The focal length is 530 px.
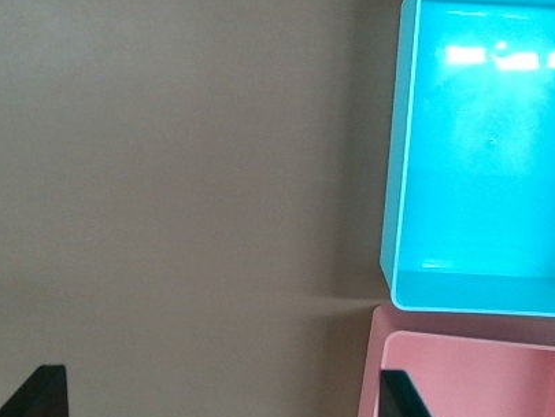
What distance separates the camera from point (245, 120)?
0.578 metres

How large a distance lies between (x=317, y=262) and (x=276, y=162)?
12.3cm

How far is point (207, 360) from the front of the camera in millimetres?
626

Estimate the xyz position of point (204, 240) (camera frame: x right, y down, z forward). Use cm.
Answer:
(-8.3, 3.6, 60.1)

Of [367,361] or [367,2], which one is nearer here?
[367,2]

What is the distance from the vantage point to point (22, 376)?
2.058 feet

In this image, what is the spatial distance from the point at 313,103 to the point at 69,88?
0.268 m

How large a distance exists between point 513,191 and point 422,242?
0.376ft

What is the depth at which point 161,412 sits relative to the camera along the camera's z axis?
0.636 m

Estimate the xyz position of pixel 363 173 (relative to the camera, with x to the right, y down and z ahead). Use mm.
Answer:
(95, -39, 591)

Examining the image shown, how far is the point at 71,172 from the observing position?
1.921 ft

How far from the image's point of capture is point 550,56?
572 millimetres

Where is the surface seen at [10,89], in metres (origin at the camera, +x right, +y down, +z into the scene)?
(-0.295, -0.131, 0.569)

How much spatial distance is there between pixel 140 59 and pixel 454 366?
49.6cm

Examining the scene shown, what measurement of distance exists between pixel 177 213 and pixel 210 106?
125mm

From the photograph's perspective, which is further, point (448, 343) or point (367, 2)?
point (448, 343)

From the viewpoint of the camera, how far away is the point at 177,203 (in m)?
0.593

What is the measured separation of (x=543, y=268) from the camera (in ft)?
2.007

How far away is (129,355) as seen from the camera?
0.624 m

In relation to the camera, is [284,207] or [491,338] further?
[284,207]

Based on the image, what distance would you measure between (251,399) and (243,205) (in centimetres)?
23.3
